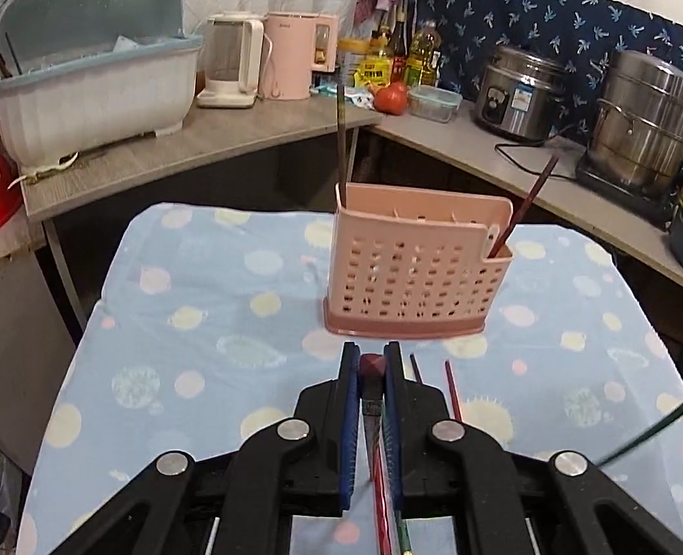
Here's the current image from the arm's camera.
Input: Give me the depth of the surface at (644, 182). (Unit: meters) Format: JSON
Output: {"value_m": 0.723}
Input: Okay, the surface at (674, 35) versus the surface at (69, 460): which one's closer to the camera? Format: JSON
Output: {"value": "surface at (69, 460)"}
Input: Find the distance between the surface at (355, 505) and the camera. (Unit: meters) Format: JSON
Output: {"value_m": 0.278}
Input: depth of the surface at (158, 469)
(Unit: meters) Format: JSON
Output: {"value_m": 0.060}
